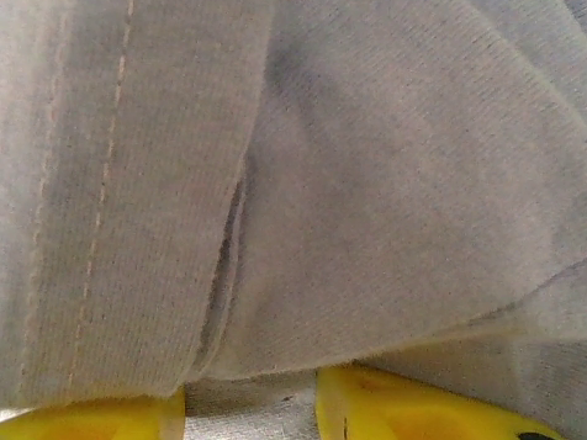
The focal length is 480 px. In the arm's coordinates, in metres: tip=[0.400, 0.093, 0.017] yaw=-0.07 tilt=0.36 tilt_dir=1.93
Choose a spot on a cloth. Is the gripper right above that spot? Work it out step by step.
Cloth: at (423, 80)
Spot straight below the gripper: (253, 383)
Gap right in the picture ≈ 0.026 m
Gap up in the picture ≈ 0.054 m
Picture right, in the arm's axes = (cos(yaw), sin(yaw)) = (cos(-0.07), sin(-0.07)) = (0.998, -0.070)
Picture up, in the arm's axes = (-sin(yaw), cos(yaw)) = (0.070, 0.998)
Move = gap right * picture right + gap up * picture up = 0.026 * (0.998, -0.070) + 0.054 * (0.070, 0.998) = (0.030, 0.052) m
Target = tip + move = (0.400, 0.093) + (0.030, 0.052) = (0.430, 0.145) m
Distance to move = sqrt(0.030^2 + 0.052^2) = 0.060 m
Lined up (within 0.02 m)? 0.060 >= 0.02, so no
